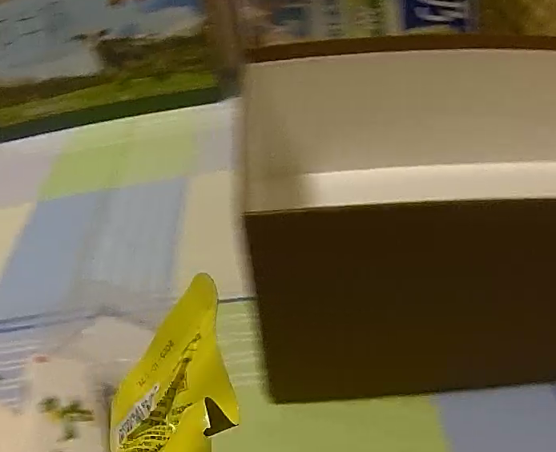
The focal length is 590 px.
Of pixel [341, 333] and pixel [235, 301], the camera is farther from pixel [235, 301].
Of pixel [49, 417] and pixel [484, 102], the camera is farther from pixel [484, 102].
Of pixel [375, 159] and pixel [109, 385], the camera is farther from pixel [375, 159].
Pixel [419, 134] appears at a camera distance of 0.489m.
